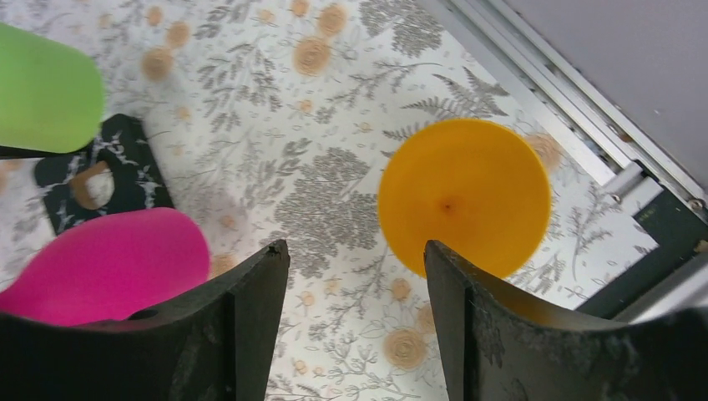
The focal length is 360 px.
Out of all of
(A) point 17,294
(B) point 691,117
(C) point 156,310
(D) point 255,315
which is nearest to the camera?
(C) point 156,310

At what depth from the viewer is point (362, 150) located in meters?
0.35

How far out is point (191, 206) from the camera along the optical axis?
38.9cm

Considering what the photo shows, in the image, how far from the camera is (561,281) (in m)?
0.32

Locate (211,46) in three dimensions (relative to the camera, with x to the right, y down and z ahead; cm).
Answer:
(-15.9, -17.2, 39.0)

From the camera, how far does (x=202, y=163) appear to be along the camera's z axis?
0.39 metres

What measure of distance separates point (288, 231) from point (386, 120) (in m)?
0.15

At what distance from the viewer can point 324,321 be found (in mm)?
358

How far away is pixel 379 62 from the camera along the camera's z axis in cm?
35.5

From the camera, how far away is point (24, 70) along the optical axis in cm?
21.9

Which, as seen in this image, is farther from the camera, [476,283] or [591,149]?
[591,149]

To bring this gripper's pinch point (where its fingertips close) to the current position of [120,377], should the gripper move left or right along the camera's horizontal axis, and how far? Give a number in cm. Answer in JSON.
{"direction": "left", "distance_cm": 3.3}

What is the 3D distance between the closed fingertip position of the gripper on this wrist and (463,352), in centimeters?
6.4

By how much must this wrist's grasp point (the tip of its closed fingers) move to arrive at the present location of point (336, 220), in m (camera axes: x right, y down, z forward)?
(-0.020, -0.002, 0.209)

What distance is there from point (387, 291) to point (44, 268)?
0.842 feet

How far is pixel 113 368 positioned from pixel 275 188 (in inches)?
12.93

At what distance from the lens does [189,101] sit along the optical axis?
0.39 metres

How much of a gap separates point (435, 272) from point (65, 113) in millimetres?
270

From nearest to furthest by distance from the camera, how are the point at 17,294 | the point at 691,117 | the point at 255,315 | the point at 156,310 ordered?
the point at 156,310 → the point at 255,315 → the point at 17,294 → the point at 691,117

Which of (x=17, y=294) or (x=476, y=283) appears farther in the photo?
(x=17, y=294)

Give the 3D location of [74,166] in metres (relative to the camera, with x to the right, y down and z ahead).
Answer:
(-0.314, -0.042, 0.397)

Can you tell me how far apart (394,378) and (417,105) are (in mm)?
262

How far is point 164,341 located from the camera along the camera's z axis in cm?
5.6

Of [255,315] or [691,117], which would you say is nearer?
[255,315]

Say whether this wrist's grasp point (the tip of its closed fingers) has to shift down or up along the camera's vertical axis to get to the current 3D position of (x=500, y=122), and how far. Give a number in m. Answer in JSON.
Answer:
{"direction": "up", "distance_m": 0.094}

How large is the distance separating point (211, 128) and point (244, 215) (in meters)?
0.10

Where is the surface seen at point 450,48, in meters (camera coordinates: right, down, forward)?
(0.089, -0.149, 0.342)
